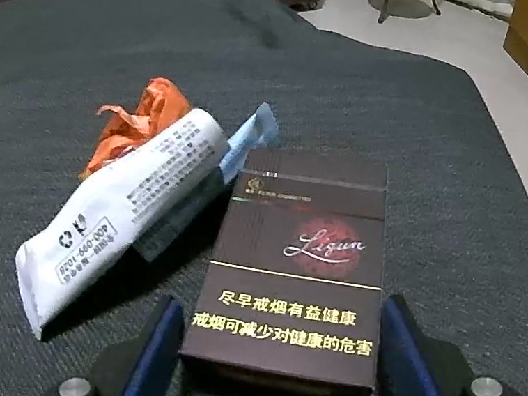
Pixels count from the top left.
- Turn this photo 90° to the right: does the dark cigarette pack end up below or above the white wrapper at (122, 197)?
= below
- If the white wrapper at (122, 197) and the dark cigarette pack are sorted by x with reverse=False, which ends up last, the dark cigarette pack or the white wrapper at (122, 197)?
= the dark cigarette pack
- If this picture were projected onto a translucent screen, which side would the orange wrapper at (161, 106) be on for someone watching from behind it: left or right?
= right
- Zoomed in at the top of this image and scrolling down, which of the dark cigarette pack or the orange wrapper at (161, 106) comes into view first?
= the orange wrapper
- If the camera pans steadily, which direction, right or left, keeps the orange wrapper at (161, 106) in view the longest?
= left
